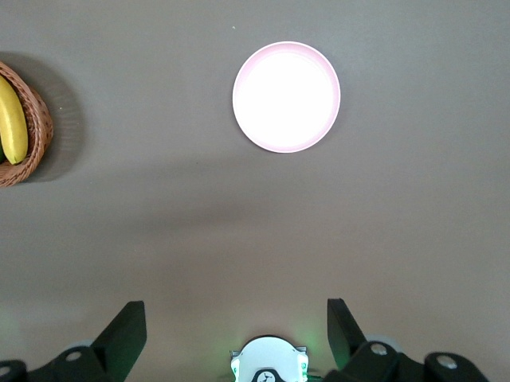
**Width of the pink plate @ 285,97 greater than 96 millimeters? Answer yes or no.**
Yes

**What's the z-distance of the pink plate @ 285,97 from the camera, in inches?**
22.8

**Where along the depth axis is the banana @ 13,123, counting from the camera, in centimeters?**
56.8

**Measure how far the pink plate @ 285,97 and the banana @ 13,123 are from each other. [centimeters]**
51.0

